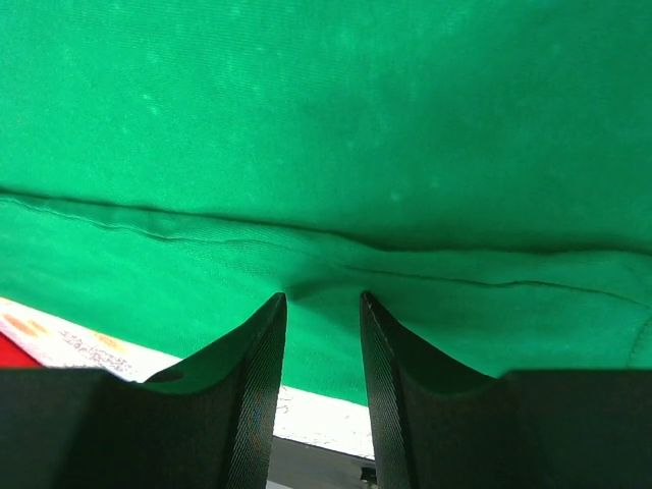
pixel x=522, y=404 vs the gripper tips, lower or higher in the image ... Lower.
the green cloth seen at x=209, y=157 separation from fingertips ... 6.4 cm.
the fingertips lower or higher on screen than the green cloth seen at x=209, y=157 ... Lower.
